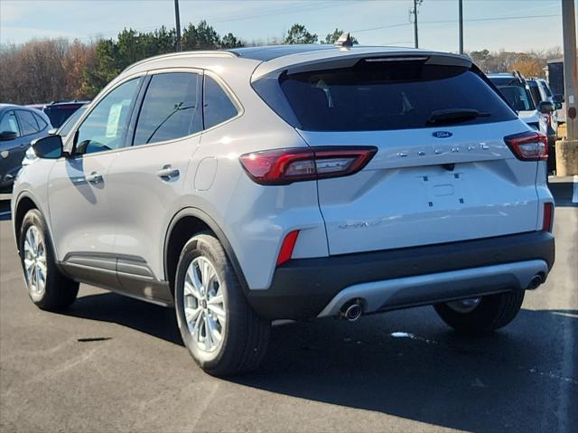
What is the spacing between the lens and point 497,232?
14.6ft

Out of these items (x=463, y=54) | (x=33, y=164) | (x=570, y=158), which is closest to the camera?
(x=463, y=54)

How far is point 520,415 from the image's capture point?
4.01m

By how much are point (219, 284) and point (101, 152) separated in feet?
5.80

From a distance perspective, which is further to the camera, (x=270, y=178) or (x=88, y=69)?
(x=88, y=69)

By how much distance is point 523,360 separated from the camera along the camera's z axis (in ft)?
15.9

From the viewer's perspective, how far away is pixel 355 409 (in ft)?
13.8

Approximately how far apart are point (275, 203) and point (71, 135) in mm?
2681

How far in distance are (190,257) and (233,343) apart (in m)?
0.60

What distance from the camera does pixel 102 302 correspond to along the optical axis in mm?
7062

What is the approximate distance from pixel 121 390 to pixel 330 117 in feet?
6.36

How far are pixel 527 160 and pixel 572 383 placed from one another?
48.5 inches

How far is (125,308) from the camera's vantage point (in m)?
6.79

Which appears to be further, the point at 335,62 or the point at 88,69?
the point at 88,69

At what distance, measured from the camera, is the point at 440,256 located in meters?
4.25

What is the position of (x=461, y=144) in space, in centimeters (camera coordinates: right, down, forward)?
(91, -38, 436)

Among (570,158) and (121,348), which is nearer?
(121,348)

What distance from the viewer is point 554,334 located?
5363mm

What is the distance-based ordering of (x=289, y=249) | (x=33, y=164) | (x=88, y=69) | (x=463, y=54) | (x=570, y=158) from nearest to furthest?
1. (x=289, y=249)
2. (x=463, y=54)
3. (x=33, y=164)
4. (x=570, y=158)
5. (x=88, y=69)

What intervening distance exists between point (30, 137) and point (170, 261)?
35.3ft

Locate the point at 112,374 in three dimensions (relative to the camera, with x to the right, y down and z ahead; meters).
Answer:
(-1.06, 0.95, 4.97)

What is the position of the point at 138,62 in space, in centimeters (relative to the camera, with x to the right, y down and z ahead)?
(-105, -107, 574)

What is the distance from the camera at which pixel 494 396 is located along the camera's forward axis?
4.29 metres
